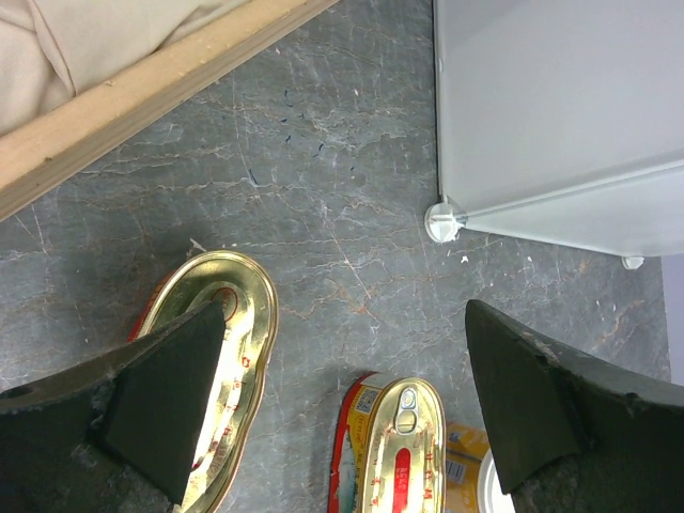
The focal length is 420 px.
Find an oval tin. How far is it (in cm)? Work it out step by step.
Pixel: (388, 456)
Opposite edges: (335, 442), (443, 445)
Apparent span = sqrt((443 - 335)^2 + (445 - 442)^2) = 108 px
Real span ≈ 7.8 cm
Distance from the camera = focal length * real span / apparent span = 420 * 7.8 / 108 = 30.3 cm
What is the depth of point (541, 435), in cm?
8.7
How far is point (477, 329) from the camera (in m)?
0.13
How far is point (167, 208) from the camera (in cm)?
25.3
